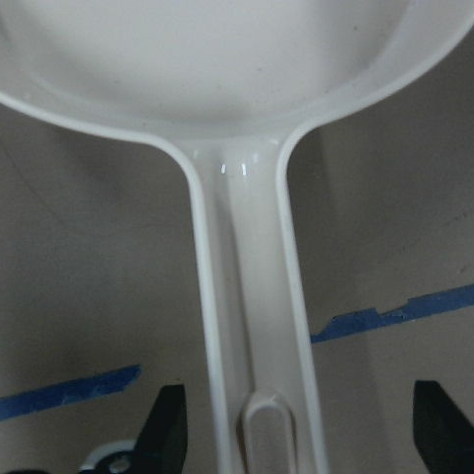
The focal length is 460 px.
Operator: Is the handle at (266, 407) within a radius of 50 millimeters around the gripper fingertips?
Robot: Yes
